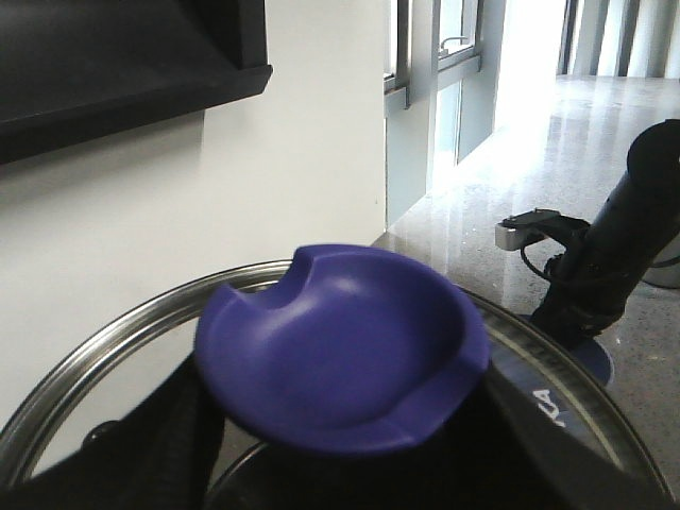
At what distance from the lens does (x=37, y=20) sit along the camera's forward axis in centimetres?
29.2

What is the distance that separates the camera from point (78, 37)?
1.010 ft

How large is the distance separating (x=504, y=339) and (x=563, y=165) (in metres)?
1.112

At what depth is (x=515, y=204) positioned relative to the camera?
0.989 metres

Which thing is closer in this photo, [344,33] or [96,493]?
[96,493]

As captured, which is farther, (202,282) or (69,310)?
(69,310)

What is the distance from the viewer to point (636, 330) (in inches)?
24.89

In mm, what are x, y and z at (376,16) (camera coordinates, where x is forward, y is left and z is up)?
(689, -47, 284)

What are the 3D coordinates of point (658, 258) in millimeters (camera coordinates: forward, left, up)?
(475, -285, -22)

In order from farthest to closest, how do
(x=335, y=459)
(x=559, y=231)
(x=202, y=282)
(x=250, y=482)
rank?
(x=559, y=231), (x=202, y=282), (x=250, y=482), (x=335, y=459)

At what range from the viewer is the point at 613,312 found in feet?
1.580

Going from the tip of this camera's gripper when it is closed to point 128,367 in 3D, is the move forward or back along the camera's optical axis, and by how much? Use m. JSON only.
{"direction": "forward", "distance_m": 0.073}

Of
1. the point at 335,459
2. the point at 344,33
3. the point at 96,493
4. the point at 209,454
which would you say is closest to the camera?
the point at 96,493

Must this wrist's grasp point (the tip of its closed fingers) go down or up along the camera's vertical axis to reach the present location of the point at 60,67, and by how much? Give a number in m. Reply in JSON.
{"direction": "up", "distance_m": 0.126}

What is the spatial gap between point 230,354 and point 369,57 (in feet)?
2.105

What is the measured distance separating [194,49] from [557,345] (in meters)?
0.313

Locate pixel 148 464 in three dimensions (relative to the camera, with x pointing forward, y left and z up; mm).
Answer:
(86, 31, -38)

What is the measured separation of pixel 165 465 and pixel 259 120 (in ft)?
1.538

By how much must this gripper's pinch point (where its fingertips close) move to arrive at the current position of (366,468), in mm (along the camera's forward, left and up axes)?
(18, -7, -27)

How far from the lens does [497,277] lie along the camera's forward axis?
74.9 centimetres

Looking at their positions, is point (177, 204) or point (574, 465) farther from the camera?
point (177, 204)

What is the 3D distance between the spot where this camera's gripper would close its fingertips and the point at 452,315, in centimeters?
3.2

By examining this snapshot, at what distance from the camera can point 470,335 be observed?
0.118m

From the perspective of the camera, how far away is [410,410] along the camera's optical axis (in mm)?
104

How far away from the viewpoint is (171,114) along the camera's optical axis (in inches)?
14.18

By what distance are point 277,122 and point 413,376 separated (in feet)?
1.547

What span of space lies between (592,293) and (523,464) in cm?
43.6
